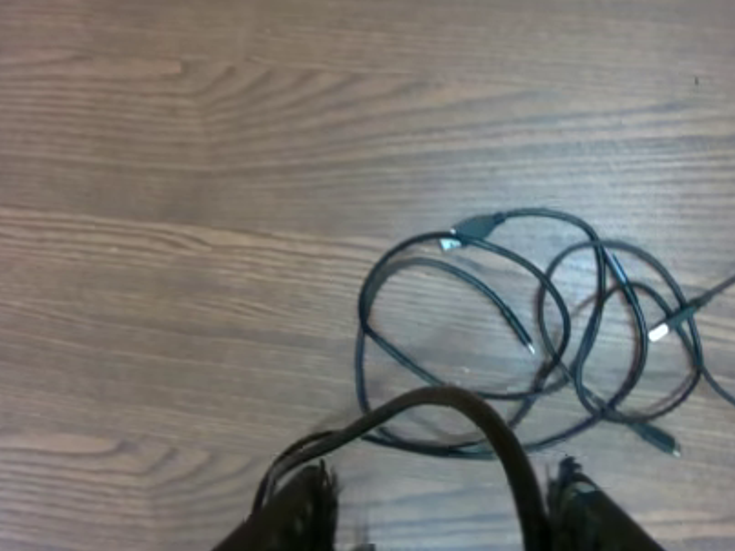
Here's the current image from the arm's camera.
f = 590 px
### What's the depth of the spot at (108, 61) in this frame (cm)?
48.3 centimeters.

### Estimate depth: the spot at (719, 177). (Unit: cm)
38.3 centimeters.

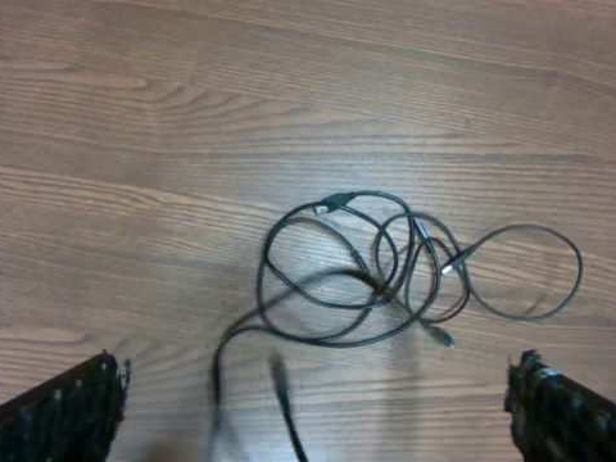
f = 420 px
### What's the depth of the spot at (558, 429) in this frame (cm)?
7.9 centimeters.

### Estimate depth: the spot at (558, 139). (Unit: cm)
49.6 centimeters.

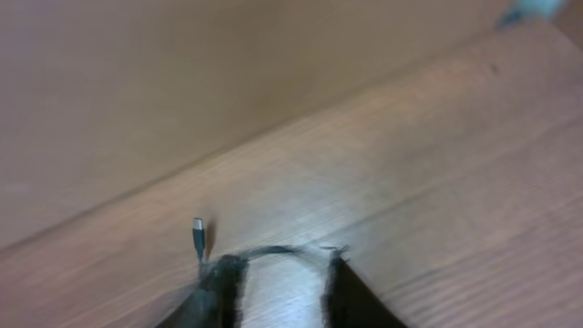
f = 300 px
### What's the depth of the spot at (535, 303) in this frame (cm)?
31.4 centimeters.

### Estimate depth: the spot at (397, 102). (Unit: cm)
42.0 centimeters.

